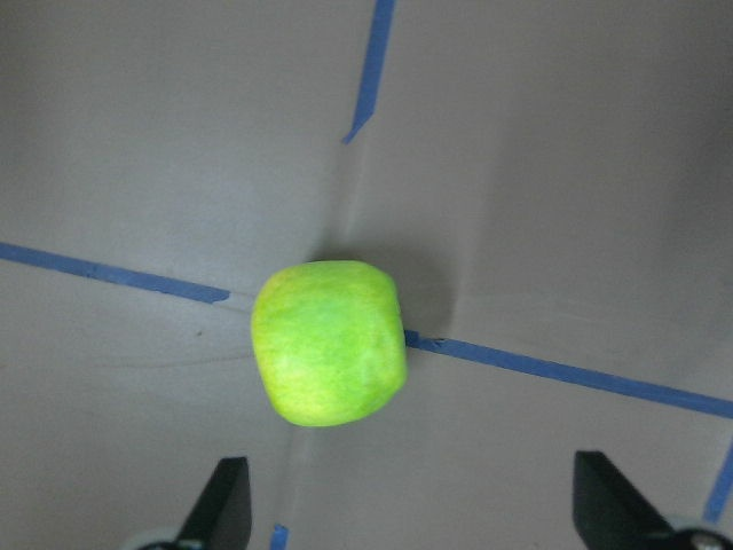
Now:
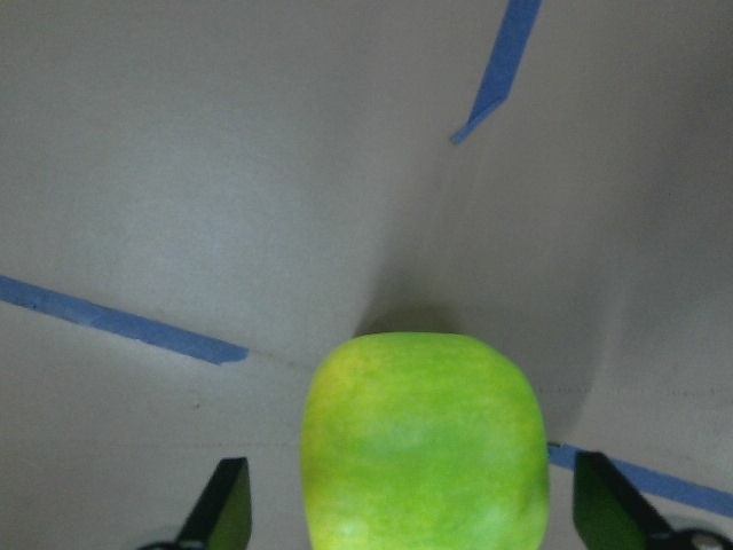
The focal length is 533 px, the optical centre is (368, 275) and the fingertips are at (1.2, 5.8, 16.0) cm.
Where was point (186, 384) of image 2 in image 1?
[190, 318]
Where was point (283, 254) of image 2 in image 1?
[246, 226]
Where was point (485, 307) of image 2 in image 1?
[379, 248]
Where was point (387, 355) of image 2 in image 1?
[300, 269]
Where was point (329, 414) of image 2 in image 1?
[265, 301]
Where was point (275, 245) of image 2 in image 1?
[240, 220]
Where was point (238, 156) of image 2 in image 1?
[210, 164]
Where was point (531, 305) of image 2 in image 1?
[409, 245]
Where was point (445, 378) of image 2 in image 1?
[331, 276]
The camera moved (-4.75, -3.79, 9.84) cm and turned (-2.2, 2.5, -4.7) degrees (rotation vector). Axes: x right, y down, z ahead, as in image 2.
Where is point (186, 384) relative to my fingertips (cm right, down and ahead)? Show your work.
In image 1: (190, 318)
Lens distortion: small
With the camera's turn undone = (190, 318) rotated by (2.2, -2.5, 4.7) degrees = (162, 282)
Parallax in y = 282 - 384 = -102 px
Pixels from centre = 282 - 275 = 7 px
Depth = (focal length * move down - pixels from centre * move ahead) / parallax = (533 * (-3.79) - 7 * 9.84) / (-102) = (-2020.07 - 68.88) / (-102) = -2088.95 / (-102) = 20.5 cm
Right of the camera = (x - centre x) * depth / focal length = (186 - 368) * 20.5 / 533 = -7.0 cm
Down from the camera = (y - centre y) * depth / focal length = (384 - 275) * 20.5 / 533 = 4.2 cm
Offset = (right, down, depth) - fingertips = (-7.0, 4.2, 20.5) - (1.2, 5.8, 16.0) = (-8.2, -1.6, 4.5) cm
Between the fingers? no
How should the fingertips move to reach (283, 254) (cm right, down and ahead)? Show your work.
In image 1: (246, 226)
Lens distortion: small
With the camera's turn undone = (246, 226) rotated by (2.2, -2.5, 4.7) degrees = (226, 194)
Parallax in y = 194 - 254 = -60 px
Pixels from centre = 194 - 275 = -81 px
Depth = (focal length * move down - pixels from centre * move ahead) / parallax = (533 * (-3.79) - (-81) * 9.84) / (-60) = (-2020.07 - (-797.04)) / (-60) = -1223.03 / (-60) = 20.4 cm
Right of the camera = (x - centre x) * depth / focal length = (283 - 368) * 20.4 / 533 = -3.3 cm
Down from the camera = (y - centre y) * depth / focal length = (254 - 275) * 20.4 / 533 = -0.8 cm
Offset = (right, down, depth) - fingertips = (-3.3, -0.8, 20.4) - (1.2, 5.8, 16.0) = (-4.5, -6.6, 4.4) cm
Between the fingers? no
